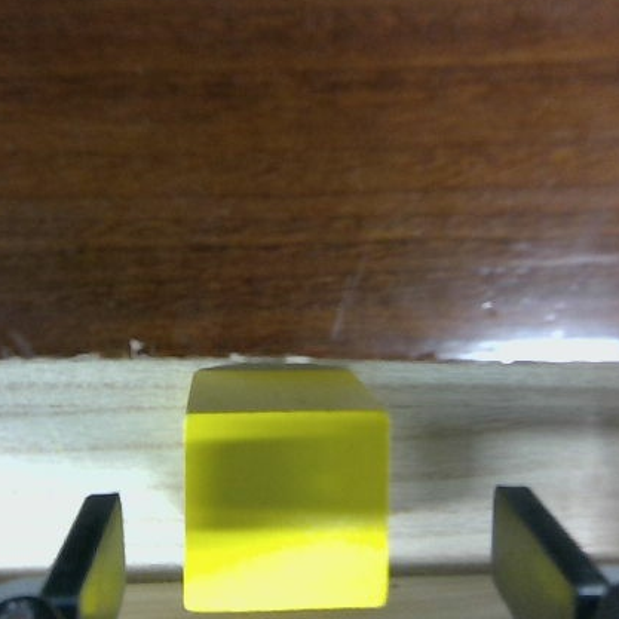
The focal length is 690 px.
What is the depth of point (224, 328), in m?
0.125
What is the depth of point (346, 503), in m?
0.163
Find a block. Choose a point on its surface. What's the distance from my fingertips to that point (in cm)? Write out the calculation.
Where the fingertips would meet: at (303, 512), depth: about 16.0 cm
Block: at (284, 441), depth: about 16.2 cm
Forward = object depth - fingertip depth = 16.2 - 16.0 = 0.2 cm
Right of the fingertips: about -0.4 cm
Down from the fingertips: about -1.6 cm
Total distance = sqrt(forward^2 + right^2 + down^2) = sqrt(0.2^2 + (-0.4)^2 + (-1.6)^2) = 1.7 cm
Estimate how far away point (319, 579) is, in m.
0.165
